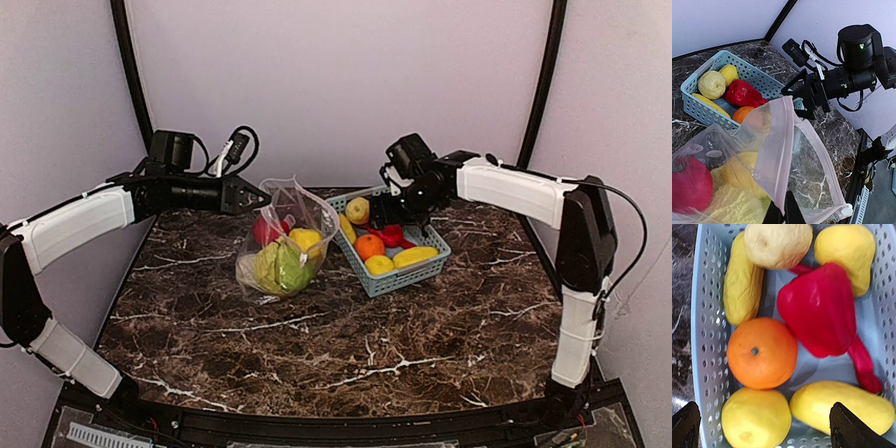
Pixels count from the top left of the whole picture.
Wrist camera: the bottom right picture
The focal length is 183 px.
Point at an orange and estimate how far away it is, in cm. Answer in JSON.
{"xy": [761, 352], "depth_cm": 15.9}
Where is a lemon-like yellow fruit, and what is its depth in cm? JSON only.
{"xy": [845, 246], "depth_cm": 16.6}
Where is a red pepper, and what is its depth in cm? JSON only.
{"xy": [820, 307], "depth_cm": 14.4}
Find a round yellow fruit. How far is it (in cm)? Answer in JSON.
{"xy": [756, 416], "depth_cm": 15.3}
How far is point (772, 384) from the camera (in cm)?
17.2
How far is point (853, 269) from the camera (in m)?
0.18
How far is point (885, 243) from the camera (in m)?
0.15
